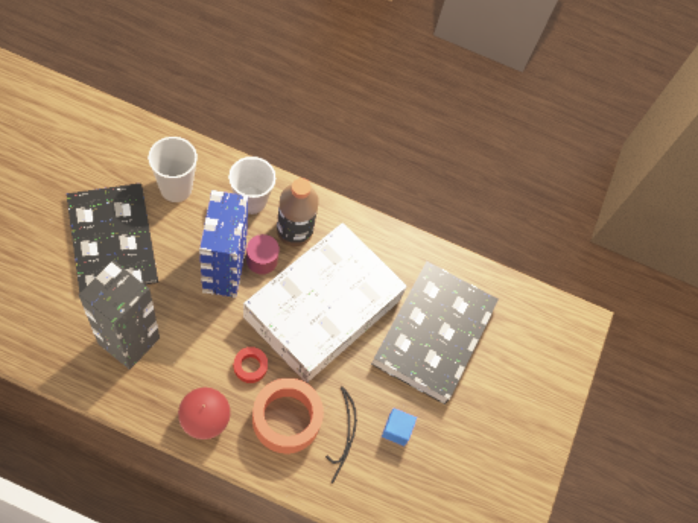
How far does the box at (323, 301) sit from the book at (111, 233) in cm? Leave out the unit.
38
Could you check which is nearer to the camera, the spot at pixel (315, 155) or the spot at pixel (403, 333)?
spot at pixel (403, 333)
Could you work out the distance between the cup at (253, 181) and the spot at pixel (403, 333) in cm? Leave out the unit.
38
